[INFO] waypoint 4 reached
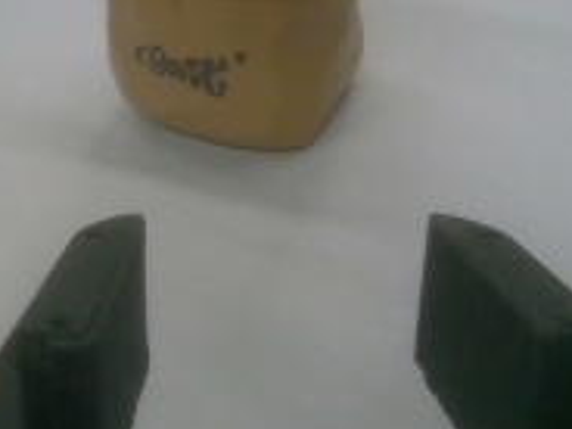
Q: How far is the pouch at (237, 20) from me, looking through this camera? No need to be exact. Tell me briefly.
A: Approximately 186 millimetres.
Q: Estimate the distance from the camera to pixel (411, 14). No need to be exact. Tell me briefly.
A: 279 millimetres, roughly.
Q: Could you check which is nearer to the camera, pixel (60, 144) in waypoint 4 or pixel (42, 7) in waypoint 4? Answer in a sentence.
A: Pixel (60, 144) in waypoint 4 is nearer the lens.
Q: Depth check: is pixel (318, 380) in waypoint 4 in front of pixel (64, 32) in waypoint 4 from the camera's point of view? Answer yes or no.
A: Yes
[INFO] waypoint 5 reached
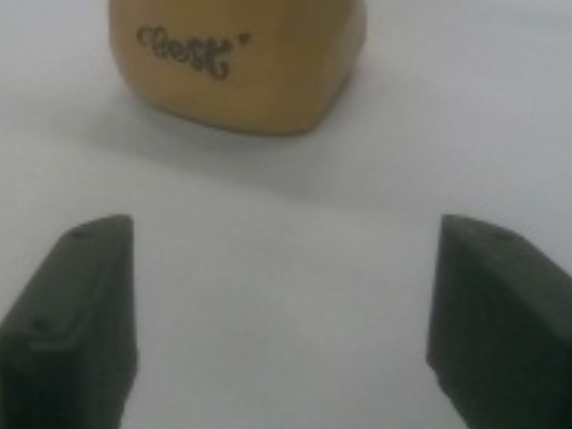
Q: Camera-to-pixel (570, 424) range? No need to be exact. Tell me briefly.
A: Around 73 millimetres.
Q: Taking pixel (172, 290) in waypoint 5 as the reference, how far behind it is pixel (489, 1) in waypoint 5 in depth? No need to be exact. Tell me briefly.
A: Around 95 millimetres, I think.
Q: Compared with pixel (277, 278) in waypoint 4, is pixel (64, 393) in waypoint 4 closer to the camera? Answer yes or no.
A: Yes
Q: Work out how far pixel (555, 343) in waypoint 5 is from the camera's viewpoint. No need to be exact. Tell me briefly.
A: About 73 millimetres.
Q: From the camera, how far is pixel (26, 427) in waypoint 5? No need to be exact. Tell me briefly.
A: 67 millimetres.
